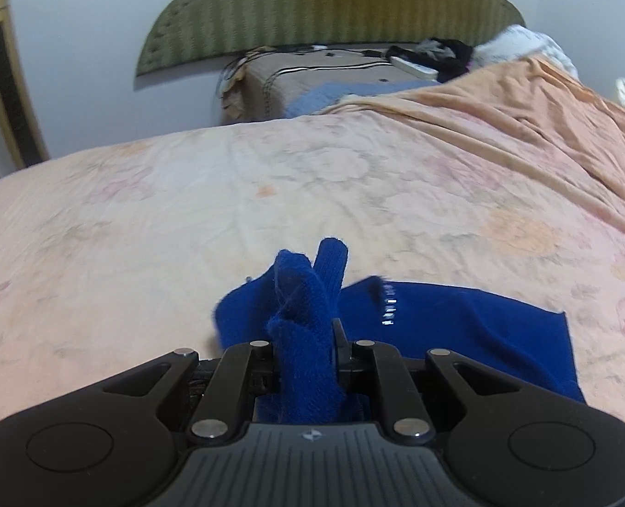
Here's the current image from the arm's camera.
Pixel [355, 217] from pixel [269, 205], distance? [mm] 98
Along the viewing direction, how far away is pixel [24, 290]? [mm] 285
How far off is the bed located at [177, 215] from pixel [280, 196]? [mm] 122
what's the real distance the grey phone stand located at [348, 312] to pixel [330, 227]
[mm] not visible
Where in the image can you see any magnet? not found
